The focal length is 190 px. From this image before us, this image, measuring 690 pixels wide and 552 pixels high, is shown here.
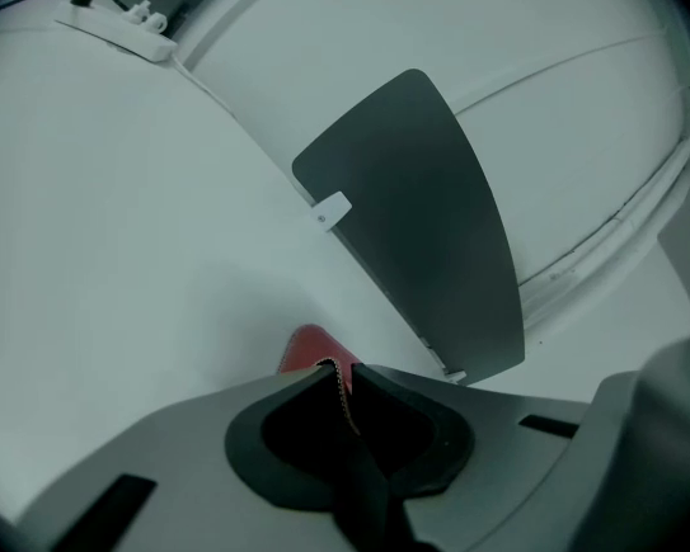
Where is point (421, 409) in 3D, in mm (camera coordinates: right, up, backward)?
(27, -48, -58)

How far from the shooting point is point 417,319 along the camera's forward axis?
0.36 m

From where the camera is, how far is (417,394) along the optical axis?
0.07 meters

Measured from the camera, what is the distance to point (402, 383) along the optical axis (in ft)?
0.26

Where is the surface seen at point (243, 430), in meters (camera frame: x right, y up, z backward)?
(-0.031, -0.048, -0.046)

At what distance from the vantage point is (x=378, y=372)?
0.09m

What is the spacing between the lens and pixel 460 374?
45.0cm

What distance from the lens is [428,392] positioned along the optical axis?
68mm

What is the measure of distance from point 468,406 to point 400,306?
0.988ft

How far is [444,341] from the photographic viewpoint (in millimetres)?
392

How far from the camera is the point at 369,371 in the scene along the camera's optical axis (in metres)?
0.09

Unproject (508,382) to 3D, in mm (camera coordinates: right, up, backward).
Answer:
(627, -415, -552)

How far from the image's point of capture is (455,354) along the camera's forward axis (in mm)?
414
